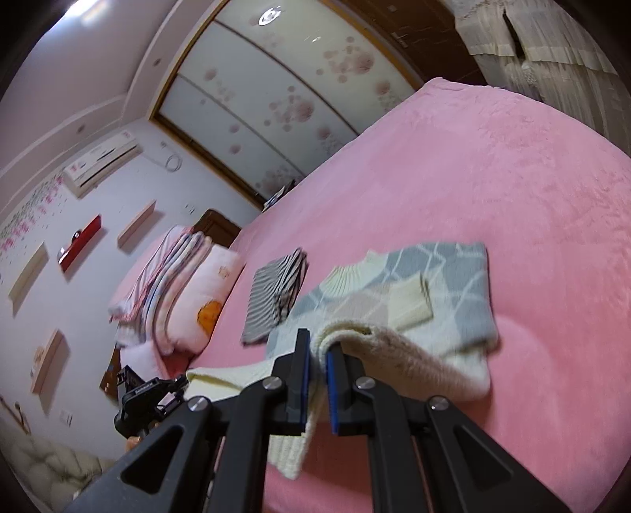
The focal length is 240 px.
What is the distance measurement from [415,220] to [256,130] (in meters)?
2.243

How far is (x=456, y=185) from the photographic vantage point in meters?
0.413

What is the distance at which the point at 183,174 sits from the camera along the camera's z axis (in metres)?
2.112

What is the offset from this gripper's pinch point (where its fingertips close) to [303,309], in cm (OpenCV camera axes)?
(-3.1, 4.9, 42.4)

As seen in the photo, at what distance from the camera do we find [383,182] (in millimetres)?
675

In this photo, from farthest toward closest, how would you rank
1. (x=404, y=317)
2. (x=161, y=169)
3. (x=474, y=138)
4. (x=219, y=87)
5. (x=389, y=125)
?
(x=161, y=169) → (x=219, y=87) → (x=389, y=125) → (x=474, y=138) → (x=404, y=317)

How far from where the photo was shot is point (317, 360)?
0.354 feet

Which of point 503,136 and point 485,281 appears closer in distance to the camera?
point 485,281

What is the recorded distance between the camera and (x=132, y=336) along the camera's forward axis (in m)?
0.884

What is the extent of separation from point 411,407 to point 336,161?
56.68 inches

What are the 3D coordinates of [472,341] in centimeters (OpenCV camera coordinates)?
(17.1, 7.7, 21.8)

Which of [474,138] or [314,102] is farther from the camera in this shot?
[314,102]

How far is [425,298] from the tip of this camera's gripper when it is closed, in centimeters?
24.1

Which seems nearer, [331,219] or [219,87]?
[331,219]

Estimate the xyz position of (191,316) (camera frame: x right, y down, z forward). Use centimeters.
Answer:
(-58.8, 20.7, 101.7)

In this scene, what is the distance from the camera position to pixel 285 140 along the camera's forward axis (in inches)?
83.67

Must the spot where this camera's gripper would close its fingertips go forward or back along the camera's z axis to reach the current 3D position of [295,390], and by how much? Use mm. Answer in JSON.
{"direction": "back", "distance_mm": 51}

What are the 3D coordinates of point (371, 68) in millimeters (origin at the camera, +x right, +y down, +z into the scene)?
(460, -1717, 1459)

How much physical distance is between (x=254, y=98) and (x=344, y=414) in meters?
2.508

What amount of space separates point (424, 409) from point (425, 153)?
0.701 metres

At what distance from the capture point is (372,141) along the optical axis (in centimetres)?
105.6

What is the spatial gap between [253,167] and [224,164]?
37.9 centimetres

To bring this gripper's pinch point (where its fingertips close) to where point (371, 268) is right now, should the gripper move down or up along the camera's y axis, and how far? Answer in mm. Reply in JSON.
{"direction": "up", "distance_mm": 44}

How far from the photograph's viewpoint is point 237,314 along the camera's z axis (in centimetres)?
97.1

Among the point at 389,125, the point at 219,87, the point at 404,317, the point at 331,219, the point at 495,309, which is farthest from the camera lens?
the point at 219,87

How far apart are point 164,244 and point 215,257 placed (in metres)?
0.299

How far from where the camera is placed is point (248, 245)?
174.1 cm
